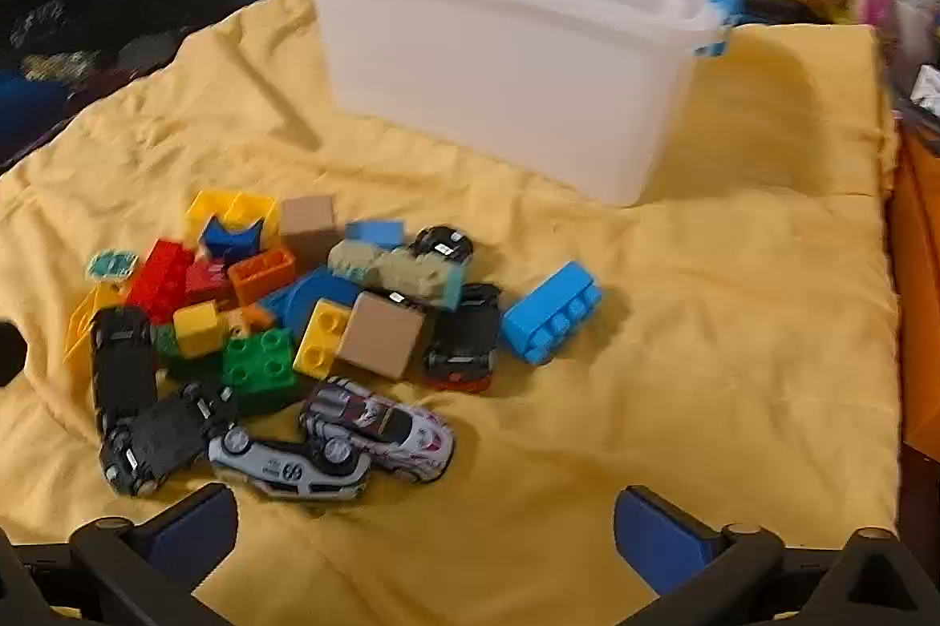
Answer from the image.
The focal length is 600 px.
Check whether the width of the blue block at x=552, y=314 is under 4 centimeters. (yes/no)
yes

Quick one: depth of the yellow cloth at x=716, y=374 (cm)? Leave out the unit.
25.7

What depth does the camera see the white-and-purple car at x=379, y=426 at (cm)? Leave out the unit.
21.4

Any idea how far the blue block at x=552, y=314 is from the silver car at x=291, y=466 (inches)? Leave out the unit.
4.9

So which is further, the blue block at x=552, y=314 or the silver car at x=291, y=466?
blue block

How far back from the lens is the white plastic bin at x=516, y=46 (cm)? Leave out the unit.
28.8

